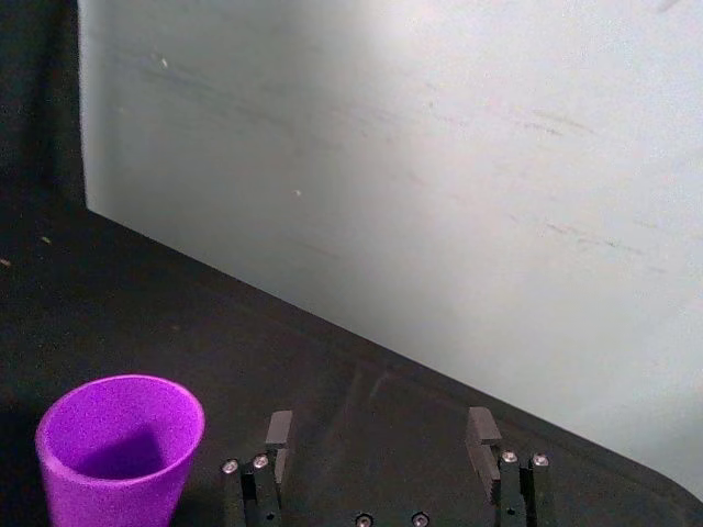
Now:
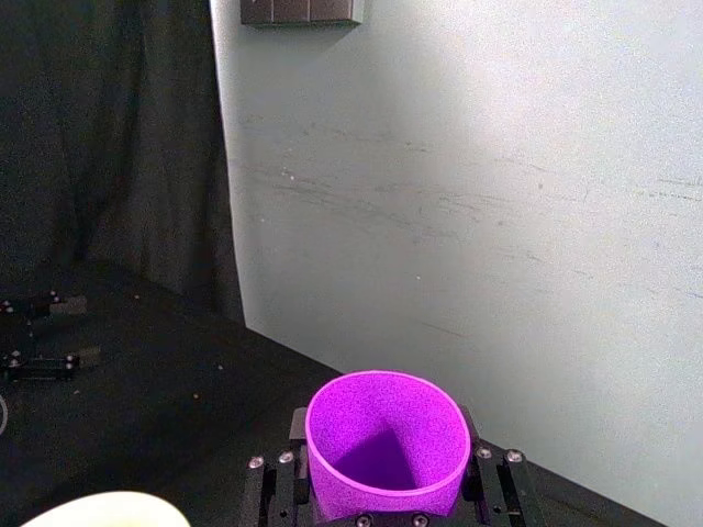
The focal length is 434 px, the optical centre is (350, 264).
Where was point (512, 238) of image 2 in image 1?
[397, 157]
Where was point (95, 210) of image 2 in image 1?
out of view
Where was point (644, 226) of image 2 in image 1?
[515, 156]
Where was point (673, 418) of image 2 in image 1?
[512, 338]
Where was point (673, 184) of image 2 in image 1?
[545, 118]
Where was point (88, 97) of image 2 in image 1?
out of view
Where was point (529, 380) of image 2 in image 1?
[395, 303]
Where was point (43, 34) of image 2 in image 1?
out of view
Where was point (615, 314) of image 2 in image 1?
[480, 240]
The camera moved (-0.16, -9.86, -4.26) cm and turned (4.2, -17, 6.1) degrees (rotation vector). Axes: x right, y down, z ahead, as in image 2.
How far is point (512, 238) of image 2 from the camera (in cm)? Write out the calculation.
Match in image 1: (397, 157)
Lens distortion: small
Corrected for the turn = (397, 157) rotated by (-4.2, 17, -6.1) degrees = (522, 172)
Parallax in y = 172 − 238 = -66 px
Pixels from centre = 172 − 264 = -92 px
Depth = (focal length × move down − pixels from centre × move ahead) / parallax = (434 × (-9.86) − (-92) × (-4.26)) / (-66) = (-4279.24 − 391.92) / (-66) = -4671.16 / (-66) = 70.8 cm
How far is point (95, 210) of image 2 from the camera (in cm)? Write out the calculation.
Match in image 1: out of view, so can't triangulate
Estimated depth ≈ 88.5 cm
